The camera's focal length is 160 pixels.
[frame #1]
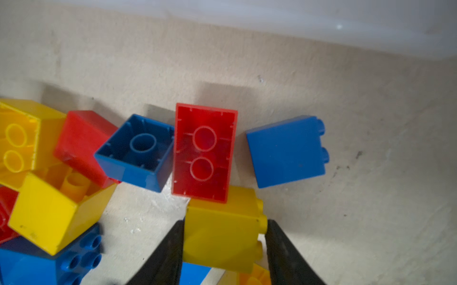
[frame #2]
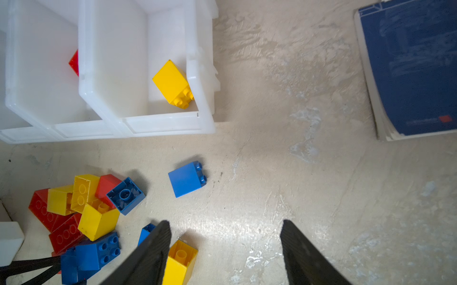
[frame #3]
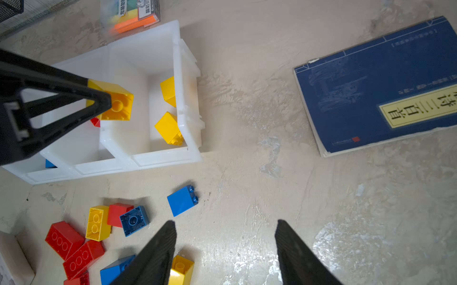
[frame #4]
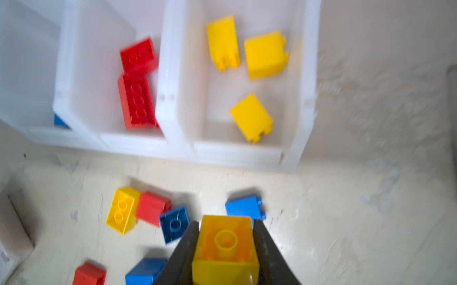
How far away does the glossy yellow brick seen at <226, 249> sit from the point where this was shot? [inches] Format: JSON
{"result_in": 3}
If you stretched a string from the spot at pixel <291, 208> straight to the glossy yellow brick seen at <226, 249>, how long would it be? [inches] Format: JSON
{"result_in": 6}
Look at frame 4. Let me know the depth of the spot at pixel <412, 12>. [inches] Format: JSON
{"result_in": 7}
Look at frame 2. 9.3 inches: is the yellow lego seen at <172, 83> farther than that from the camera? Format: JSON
{"result": false}
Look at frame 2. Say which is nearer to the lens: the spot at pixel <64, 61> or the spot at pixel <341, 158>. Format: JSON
{"result": "spot at pixel <341, 158>"}
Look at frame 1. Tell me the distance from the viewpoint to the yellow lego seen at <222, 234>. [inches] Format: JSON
{"result_in": 3}
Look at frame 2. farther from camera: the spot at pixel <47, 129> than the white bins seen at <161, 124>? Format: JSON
{"result": true}
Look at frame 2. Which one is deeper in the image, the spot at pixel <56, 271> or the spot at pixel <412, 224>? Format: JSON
{"result": "spot at pixel <56, 271>"}
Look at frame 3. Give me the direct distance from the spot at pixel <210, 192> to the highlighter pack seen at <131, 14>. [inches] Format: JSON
{"result_in": 15}
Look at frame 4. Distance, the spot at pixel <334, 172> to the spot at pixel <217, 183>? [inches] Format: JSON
{"result_in": 6}
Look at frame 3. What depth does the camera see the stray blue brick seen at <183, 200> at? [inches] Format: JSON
{"result_in": 10}
